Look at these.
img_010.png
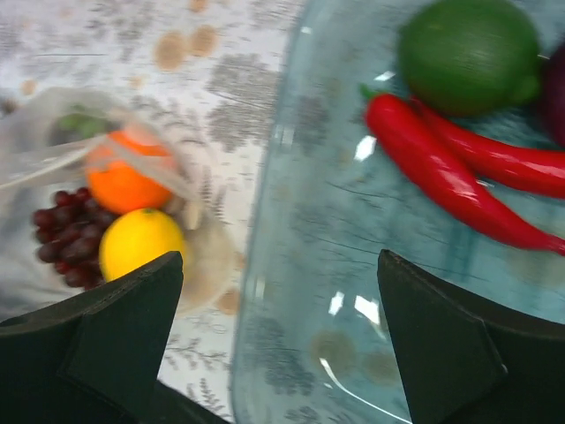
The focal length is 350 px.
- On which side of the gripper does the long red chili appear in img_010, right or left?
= right
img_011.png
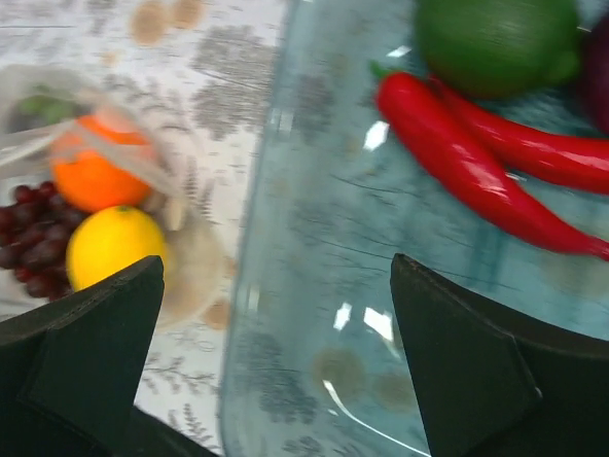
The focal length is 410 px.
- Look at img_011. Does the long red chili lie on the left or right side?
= right
